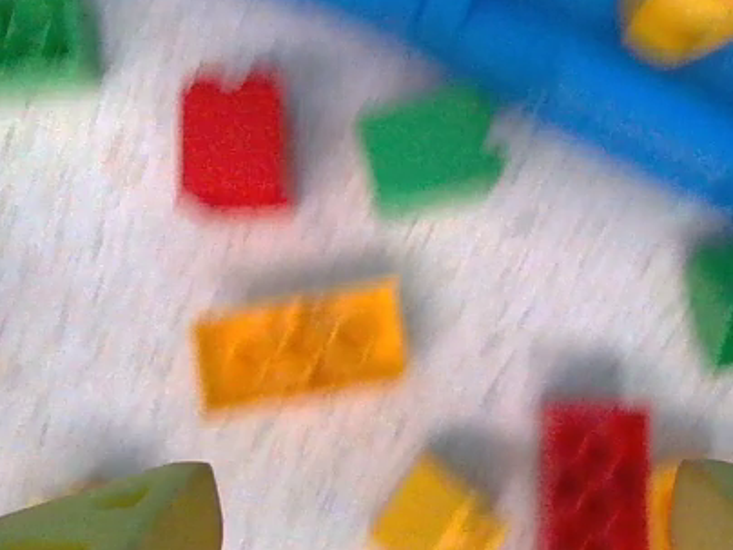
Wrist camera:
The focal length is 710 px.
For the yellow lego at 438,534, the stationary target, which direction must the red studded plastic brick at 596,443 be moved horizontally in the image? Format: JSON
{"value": "left"}

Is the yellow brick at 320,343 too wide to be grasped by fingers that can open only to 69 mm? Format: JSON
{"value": false}

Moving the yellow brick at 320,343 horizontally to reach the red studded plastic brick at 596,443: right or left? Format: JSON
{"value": "right"}

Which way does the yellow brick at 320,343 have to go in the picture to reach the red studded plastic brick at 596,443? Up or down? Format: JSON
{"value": "down"}

